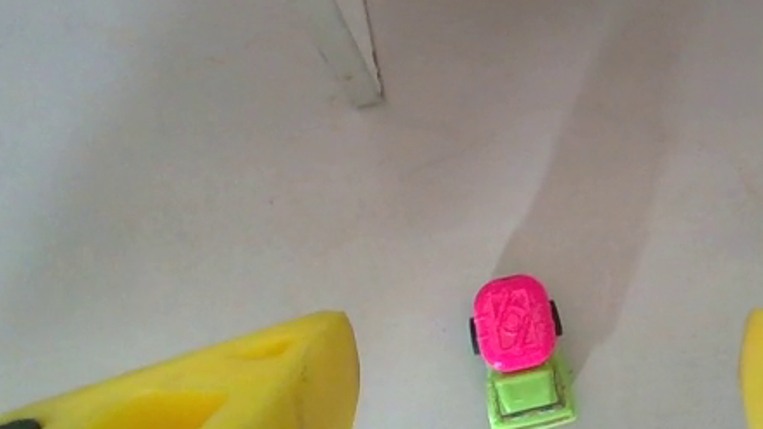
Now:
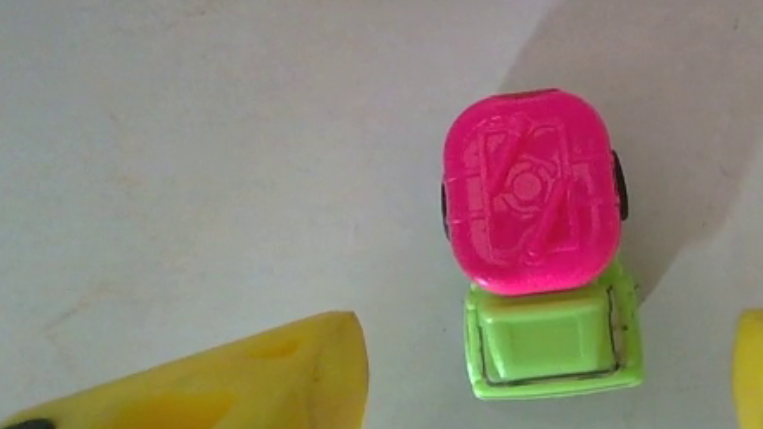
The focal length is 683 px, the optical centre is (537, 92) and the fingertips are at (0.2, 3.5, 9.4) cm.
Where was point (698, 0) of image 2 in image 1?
[589, 218]
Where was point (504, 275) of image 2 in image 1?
[506, 360]
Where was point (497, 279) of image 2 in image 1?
[503, 362]
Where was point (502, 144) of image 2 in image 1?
[500, 301]
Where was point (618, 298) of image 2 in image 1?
[559, 372]
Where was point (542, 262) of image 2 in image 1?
[522, 353]
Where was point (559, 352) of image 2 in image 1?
[533, 394]
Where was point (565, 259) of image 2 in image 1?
[532, 351]
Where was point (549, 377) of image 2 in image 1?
[530, 410]
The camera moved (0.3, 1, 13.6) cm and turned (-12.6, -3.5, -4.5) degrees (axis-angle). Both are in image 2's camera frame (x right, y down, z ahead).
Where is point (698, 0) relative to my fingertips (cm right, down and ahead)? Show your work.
Match in image 1: (589, 218)
Lens distortion: small
With the camera's turn undone = (589, 218) rotated by (12.6, 3.5, 4.5) degrees = (626, 72)
Parallax in x = 626 − 698 = -72 px
Pixels from centre = 626 − 537 = 89 px
Depth = (focal length × move right − pixels from centre × move ahead) ÷ parallax = (683 × 0.3 − 89 × 13.6) ÷ (-72) = (204.9 − 1210.4) ÷ (-72) = -1005.5 ÷ (-72) = 14.0 cm
Right of the camera = (x − centre x) × depth ÷ focal length = (698 − 537) × 14.0 ÷ 683 = 3.3 cm
Down from the camera = (y − centre y) × depth ÷ focal length = (0 − 92) × 14.0 ÷ 683 = -1.9 cm
Offset = (right, down, depth) − fingertips = (3.3, -1.9, 14.0) − (0.2, 3.5, 9.4) = (3.1, -5.4, 4.6) cm
Between the fingers? no
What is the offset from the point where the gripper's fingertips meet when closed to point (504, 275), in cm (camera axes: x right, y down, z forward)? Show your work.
Match in image 1: (506, 360)
Lens distortion: small
With the camera's turn undone = (506, 360) rotated by (12.6, 3.5, 4.5) degrees = (534, 196)
Parallax in y = 196 − 275 = -79 px
Pixels from centre = 196 − 92 = 104 px
Depth = (focal length × move down − pixels from centre × move ahead) ÷ parallax = (683 × 1 − 104 × 13.6) ÷ (-79) = (683 − 1414.4) ÷ (-79) = -731.4 ÷ (-79) = 9.3 cm
Right of the camera = (x − centre x) × depth ÷ focal length = (504 − 537) × 9.3 ÷ 683 = -0.4 cm
Down from the camera = (y − centre y) × depth ÷ focal length = (275 − 92) × 9.3 ÷ 683 = 2.5 cm
Offset = (right, down, depth) − fingertips = (-0.4, 2.5, 9.3) − (0.2, 3.5, 9.4) = (-0.6, -1.0, -0.1) cm
Between the fingers? yes
